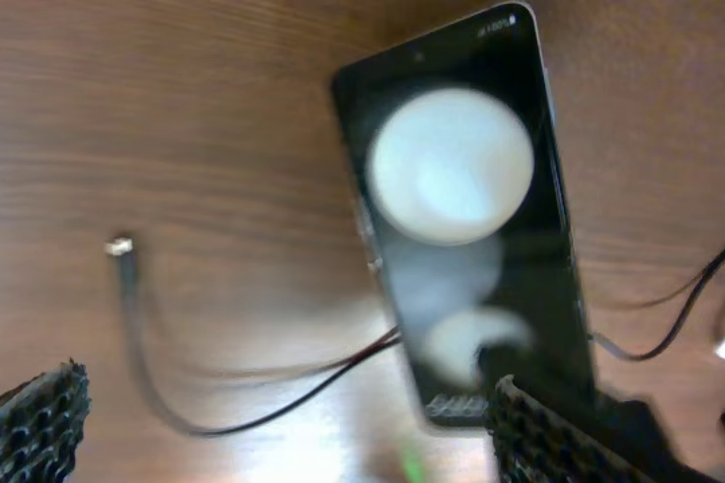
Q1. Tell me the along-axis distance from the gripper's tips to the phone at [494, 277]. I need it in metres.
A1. around 0.071 m

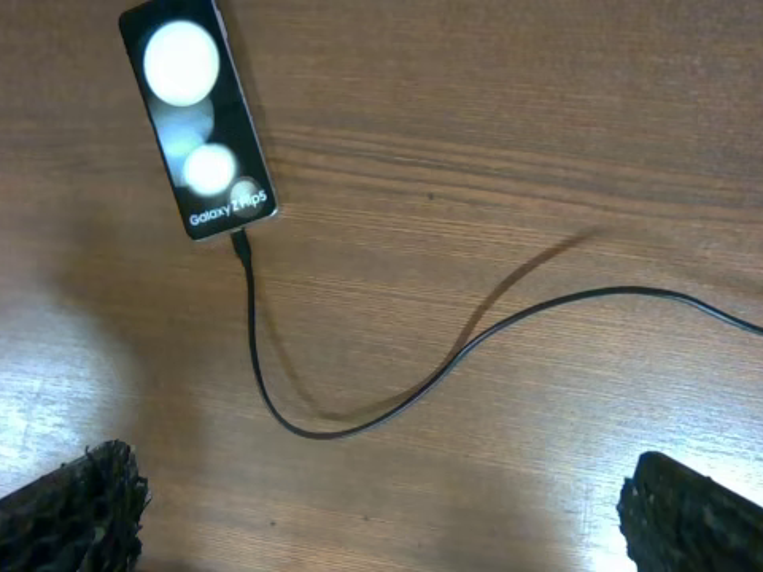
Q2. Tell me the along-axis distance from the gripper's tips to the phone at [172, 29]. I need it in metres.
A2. around 0.317 m

